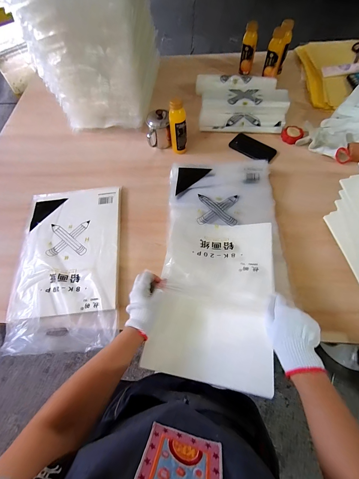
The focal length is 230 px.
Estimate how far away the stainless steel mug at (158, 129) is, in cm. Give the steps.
Opposite edges: (156, 109), (160, 149)
True size ≈ 13.5 cm
Apparent size = sqrt((160 - 156)^2 + (149 - 109)^2) = 40 px
Depth = focal length * true size / apparent size = 230 * 13.5 / 40 = 77.6 cm
